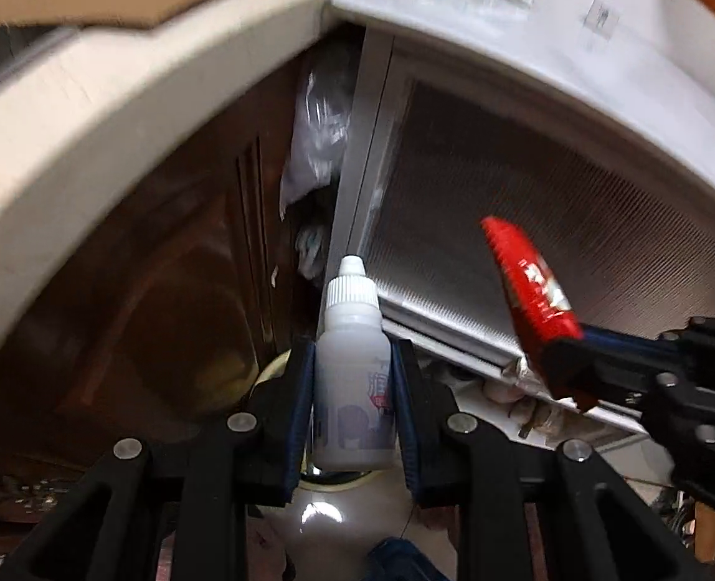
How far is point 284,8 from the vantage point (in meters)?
0.155

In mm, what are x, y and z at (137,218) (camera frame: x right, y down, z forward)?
(-103, -31, 158)

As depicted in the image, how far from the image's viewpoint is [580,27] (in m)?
0.276

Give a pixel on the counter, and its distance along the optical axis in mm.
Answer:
[54, 118], 91 mm

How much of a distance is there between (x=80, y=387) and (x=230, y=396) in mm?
327

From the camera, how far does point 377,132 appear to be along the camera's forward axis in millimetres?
255

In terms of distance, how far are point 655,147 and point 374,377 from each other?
0.652 feet

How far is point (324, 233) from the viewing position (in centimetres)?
41.3

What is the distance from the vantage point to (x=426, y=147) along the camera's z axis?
0.255 meters

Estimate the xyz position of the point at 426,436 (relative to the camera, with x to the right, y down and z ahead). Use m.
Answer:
(0.015, 0.032, 0.078)

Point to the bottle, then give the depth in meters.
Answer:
[351,354], 0.111 meters

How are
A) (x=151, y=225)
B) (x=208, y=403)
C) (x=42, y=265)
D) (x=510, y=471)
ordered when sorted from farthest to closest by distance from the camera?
1. (x=208, y=403)
2. (x=151, y=225)
3. (x=42, y=265)
4. (x=510, y=471)

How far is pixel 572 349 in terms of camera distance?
107 millimetres

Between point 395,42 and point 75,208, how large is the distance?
0.596ft

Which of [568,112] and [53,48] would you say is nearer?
[53,48]

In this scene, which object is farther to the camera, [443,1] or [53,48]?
[443,1]

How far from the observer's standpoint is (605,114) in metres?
0.162

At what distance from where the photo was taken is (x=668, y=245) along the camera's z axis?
8.56 inches

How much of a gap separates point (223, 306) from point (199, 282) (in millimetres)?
64
